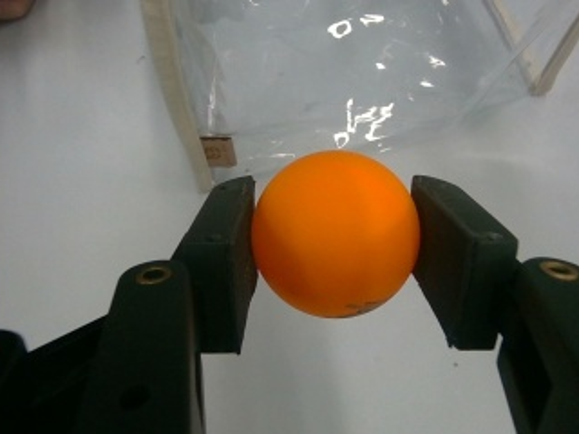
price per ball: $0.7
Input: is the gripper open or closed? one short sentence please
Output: it's closed around something, with its jaws still apart because of what's between them.
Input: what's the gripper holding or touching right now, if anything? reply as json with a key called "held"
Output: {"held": "orange ball"}
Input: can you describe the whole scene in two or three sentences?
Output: a black two-jaw gripper is holding a smooth orange ball above a plain white surface. behind it there's a shiny clear plastic sheet or bag with beige edging and a small brown tag near one corner.
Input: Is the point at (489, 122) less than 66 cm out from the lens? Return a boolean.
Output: True
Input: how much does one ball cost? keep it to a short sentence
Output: one ball costs $0.7.
